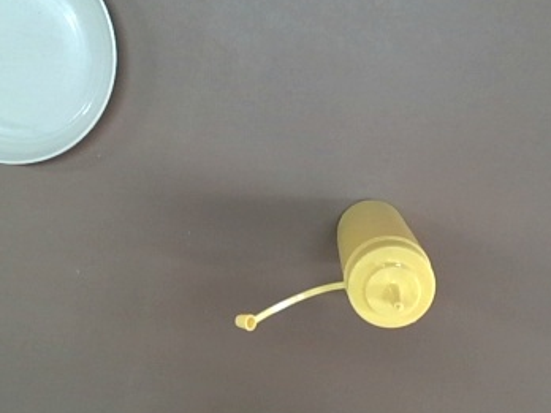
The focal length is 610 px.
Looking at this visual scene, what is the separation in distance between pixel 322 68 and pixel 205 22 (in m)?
0.112

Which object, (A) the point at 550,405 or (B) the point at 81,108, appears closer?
(B) the point at 81,108

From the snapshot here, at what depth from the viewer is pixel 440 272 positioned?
1.937ft

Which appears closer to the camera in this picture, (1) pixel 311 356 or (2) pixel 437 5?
(2) pixel 437 5

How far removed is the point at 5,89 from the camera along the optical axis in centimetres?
57.1

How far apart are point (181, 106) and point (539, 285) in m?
0.384

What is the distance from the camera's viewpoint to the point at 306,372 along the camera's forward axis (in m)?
0.619

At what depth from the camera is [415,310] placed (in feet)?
1.393

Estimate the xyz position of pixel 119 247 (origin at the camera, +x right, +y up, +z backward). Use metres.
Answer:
(-0.152, -0.041, -0.602)

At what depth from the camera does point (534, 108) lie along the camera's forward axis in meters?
0.555

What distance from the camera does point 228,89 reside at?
0.565 m

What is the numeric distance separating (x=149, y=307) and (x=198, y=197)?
0.125m

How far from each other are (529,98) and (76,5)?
41.3 cm

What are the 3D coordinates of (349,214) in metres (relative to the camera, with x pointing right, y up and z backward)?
(0.067, -0.008, -0.557)

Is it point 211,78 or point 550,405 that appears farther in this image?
point 550,405

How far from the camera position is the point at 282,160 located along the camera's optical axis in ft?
1.888

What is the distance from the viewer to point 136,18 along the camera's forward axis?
55.8 cm

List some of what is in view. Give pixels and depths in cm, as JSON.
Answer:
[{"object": "cream-white plate", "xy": [3, 45], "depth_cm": 56.4}, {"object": "yellow squeeze bottle", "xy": [385, 266], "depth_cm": 41.8}]
